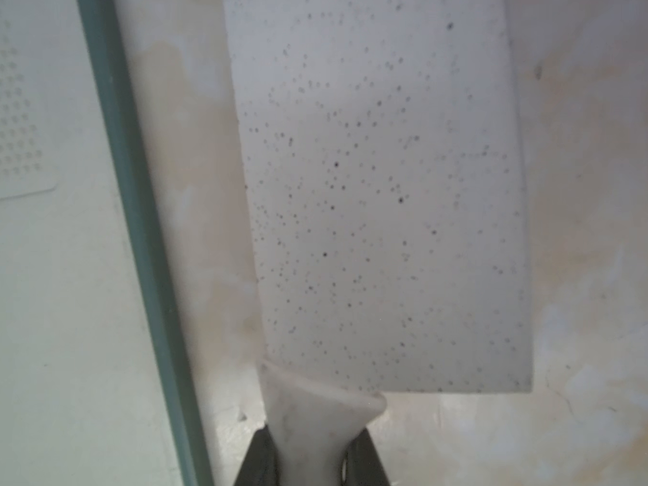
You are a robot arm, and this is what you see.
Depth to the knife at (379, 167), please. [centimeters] 8.2 centimeters
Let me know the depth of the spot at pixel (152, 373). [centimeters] 12.3 centimeters
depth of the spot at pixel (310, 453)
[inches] 2.9 inches
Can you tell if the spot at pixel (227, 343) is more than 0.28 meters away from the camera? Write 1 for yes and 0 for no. 0
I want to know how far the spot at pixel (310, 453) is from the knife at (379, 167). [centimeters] 6.6 centimeters
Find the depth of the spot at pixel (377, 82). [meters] 0.080 meters
